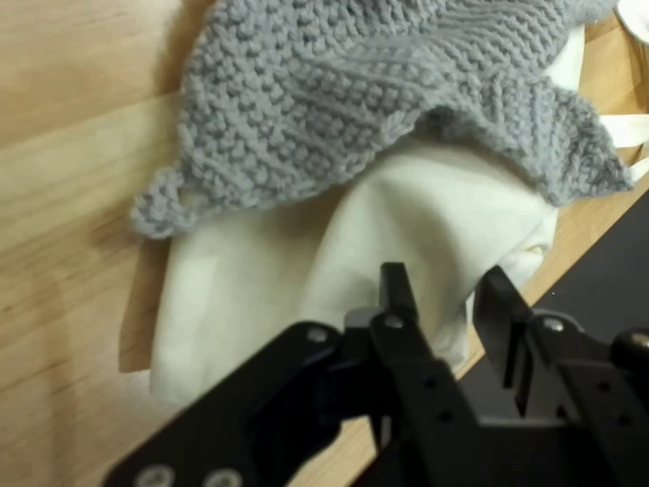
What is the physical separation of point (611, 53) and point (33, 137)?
0.383 meters

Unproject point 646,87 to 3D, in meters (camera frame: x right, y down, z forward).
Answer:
(0.270, -0.131, 0.418)

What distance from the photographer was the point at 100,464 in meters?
0.186

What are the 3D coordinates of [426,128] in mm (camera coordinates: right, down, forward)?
(37, -41, 185)

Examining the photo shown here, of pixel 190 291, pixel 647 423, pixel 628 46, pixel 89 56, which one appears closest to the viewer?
pixel 647 423

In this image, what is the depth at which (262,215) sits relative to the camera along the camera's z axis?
0.201 metres

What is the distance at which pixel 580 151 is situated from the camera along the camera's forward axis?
0.646 feet

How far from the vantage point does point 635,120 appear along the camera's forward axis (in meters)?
0.377

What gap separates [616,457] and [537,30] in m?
0.179

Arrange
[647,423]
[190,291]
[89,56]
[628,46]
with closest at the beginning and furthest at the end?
1. [647,423]
2. [89,56]
3. [190,291]
4. [628,46]

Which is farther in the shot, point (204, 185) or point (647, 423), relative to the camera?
point (204, 185)

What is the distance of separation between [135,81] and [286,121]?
0.051 meters

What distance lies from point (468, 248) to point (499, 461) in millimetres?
94

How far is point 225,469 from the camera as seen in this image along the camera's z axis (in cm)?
8.3

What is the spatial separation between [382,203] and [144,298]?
9.0 cm

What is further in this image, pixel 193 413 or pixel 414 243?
pixel 414 243

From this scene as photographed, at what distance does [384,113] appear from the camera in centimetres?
16.9

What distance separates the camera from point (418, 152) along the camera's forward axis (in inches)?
7.09

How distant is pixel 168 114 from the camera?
18.4 centimetres

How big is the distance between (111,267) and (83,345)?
0.088 ft

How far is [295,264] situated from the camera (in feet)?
0.689

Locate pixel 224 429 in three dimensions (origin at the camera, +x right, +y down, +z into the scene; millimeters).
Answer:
(-17, 32, 90)

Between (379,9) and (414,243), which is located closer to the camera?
(414,243)
